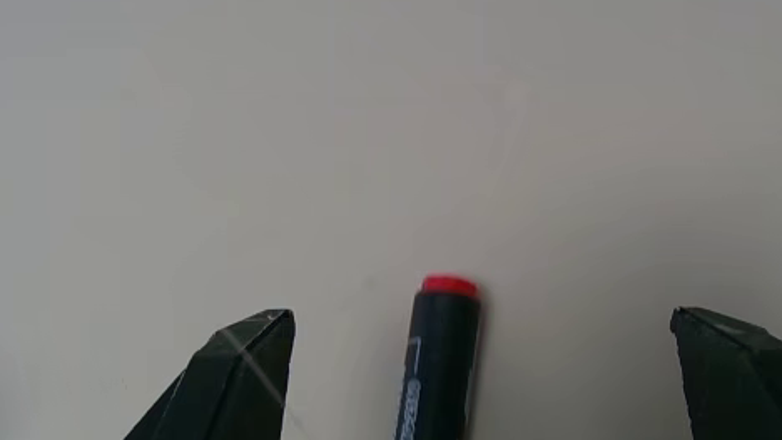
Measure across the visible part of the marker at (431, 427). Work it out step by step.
Actual span ≈ 1.7 cm
Edge pixels: (396, 422), (463, 432)
Apparent span = √((463 − 396)² + (432 − 422)²) = 68 px
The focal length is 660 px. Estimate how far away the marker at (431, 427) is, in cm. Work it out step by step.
Depth = focal length × actual span ÷ apparent span = 660 × 1.7 ÷ 68 = 16.5 cm
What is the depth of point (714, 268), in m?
0.183
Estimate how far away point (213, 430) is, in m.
0.083
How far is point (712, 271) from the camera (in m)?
0.183
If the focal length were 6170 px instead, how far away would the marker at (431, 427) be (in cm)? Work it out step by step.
Depth = focal length × actual span ÷ apparent span = 6170 × 1.7 ÷ 68 = 154.2 cm
